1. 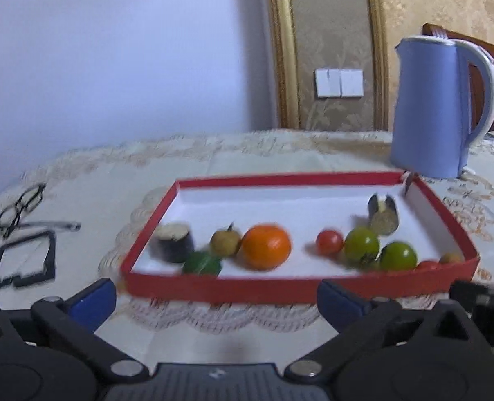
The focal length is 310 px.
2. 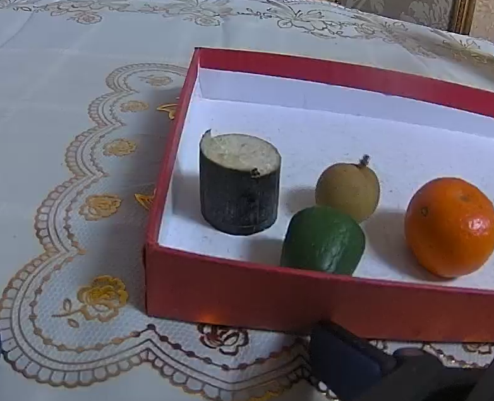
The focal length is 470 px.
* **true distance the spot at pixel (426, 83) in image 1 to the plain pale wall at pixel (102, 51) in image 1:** 92.5 centimetres.
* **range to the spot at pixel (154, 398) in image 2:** 13.0 centimetres.
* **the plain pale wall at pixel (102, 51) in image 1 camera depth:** 83.6 centimetres.
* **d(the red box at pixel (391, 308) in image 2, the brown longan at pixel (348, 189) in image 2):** 6.2 centimetres.
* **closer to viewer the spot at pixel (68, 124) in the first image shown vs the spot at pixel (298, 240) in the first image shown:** The spot at pixel (298, 240) in the first image shown.
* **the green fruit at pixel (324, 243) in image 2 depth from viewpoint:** 16.0 centimetres.
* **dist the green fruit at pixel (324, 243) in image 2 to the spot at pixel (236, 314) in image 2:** 3.9 centimetres.
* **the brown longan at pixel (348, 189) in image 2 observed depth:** 19.3 centimetres.
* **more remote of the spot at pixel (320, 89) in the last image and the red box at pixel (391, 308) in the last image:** The spot at pixel (320, 89) in the last image.
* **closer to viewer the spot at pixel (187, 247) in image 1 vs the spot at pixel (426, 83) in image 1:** The spot at pixel (187, 247) in image 1.
